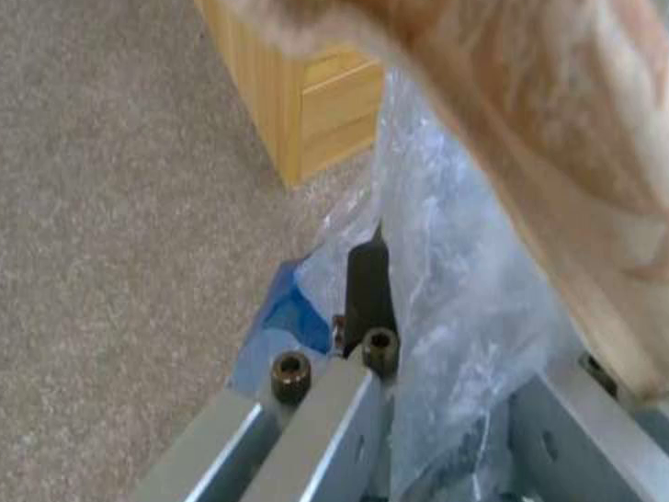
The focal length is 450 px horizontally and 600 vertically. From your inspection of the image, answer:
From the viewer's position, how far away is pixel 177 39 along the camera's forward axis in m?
0.530

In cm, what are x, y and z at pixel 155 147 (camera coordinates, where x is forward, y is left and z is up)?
(46.0, 17.7, 7.8)

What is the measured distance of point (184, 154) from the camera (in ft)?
1.502

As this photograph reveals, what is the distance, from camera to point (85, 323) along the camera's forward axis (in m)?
0.381

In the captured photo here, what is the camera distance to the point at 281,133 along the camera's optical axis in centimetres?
41.3

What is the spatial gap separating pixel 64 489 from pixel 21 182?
0.228m

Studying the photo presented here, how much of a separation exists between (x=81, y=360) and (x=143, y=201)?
120mm

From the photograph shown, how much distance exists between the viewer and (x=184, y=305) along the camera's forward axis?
1.279 feet

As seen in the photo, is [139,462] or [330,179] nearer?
[139,462]

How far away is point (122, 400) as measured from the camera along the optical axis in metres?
0.355

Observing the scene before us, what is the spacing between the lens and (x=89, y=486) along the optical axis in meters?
0.330

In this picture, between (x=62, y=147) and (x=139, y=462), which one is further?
(x=62, y=147)

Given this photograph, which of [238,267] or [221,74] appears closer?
[238,267]

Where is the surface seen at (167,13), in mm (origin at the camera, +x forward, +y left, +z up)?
(548, 199, 214)

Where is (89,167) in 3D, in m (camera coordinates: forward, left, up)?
(0.445, 0.234, 0.060)

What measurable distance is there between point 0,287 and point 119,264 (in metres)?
0.092

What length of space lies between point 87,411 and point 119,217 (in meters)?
0.135

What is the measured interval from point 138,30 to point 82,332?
28.7 cm

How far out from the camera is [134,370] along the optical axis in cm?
36.6

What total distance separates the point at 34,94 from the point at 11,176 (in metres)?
0.082

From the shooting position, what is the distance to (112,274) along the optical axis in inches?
15.73
